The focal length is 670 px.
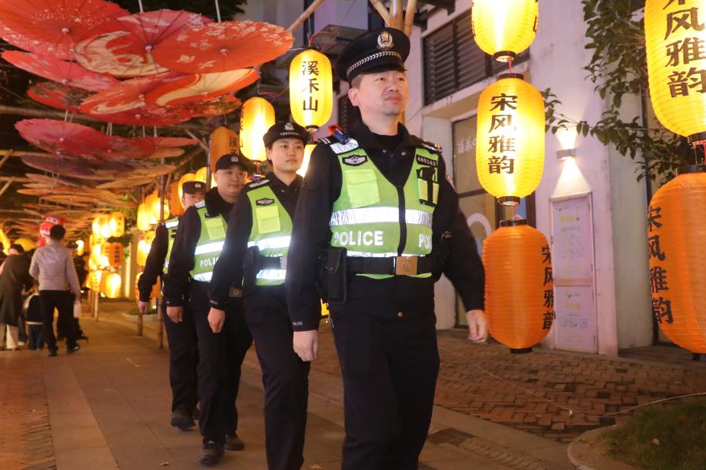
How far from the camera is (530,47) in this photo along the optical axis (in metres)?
11.6

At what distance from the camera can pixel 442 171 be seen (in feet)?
10.9

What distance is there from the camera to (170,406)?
7.42 meters

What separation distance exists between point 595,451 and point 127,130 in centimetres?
1610

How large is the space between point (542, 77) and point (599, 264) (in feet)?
10.9

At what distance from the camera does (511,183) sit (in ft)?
18.0

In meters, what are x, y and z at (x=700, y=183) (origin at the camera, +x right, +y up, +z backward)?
(1.85, 0.28, -3.62)

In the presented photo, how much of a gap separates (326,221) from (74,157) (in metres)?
12.3

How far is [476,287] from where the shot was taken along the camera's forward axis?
327 cm

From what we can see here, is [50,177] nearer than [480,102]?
No

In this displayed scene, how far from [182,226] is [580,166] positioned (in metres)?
7.20

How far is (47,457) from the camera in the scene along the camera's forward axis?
5275 mm

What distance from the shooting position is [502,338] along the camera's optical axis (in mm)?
4660

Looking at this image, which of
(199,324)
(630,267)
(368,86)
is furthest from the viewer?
(630,267)

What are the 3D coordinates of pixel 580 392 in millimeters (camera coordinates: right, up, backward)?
(2482, -1713, -7465)

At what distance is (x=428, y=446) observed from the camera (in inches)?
227

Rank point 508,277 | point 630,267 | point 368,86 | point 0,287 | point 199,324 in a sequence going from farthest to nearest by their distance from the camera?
point 0,287
point 630,267
point 199,324
point 508,277
point 368,86

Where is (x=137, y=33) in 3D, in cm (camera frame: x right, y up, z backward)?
(-245, 229, -745)

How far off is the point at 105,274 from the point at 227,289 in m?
21.1

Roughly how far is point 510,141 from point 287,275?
3.02 m

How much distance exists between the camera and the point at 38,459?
5.20m

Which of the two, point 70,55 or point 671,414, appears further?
point 70,55

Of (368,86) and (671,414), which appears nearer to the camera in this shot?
(368,86)
